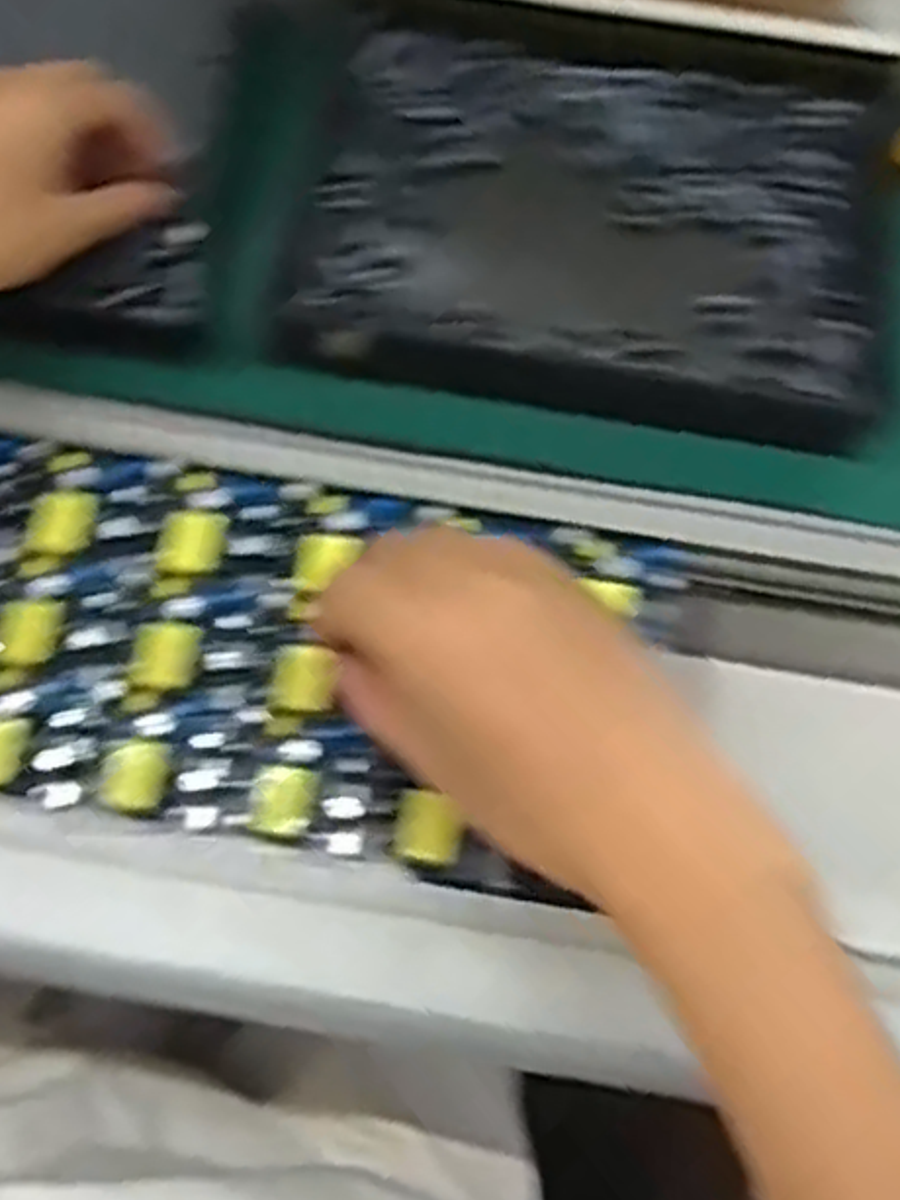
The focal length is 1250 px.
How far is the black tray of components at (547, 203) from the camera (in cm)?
48.2
